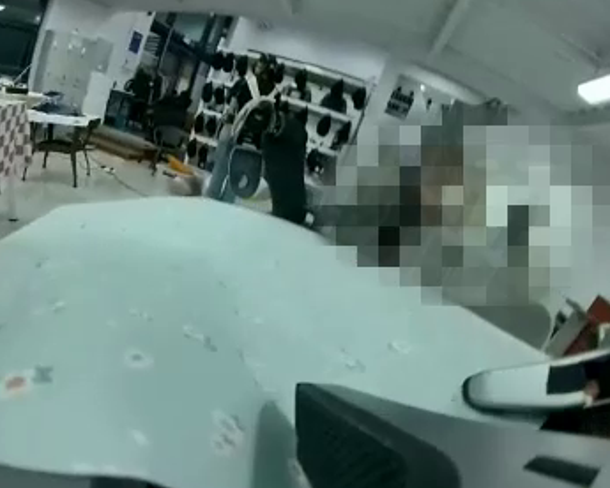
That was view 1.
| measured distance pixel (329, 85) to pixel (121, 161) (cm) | 303 |
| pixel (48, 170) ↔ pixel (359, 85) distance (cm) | 351 |
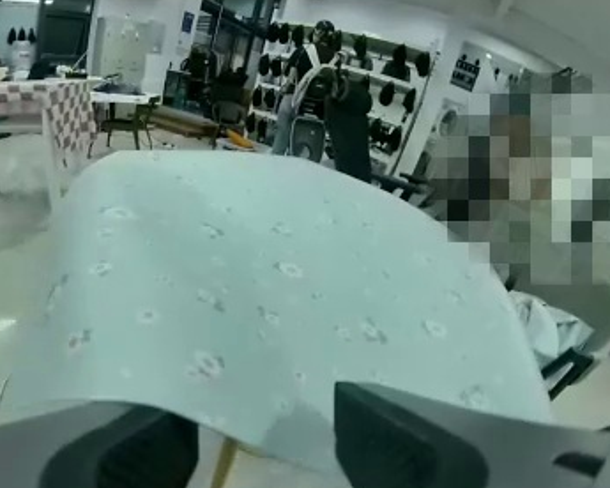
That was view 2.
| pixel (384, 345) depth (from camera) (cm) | 19 |
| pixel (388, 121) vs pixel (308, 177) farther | pixel (388, 121) |
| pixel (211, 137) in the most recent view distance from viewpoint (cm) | 407 |
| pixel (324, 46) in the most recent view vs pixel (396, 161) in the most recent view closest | pixel (324, 46) in the most recent view |
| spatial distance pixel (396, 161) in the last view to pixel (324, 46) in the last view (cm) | 171 |
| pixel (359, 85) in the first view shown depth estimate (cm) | 272 |
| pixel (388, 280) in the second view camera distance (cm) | 28 |
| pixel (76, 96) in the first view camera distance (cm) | 336 |
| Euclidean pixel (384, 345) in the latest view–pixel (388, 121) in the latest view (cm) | 308 |
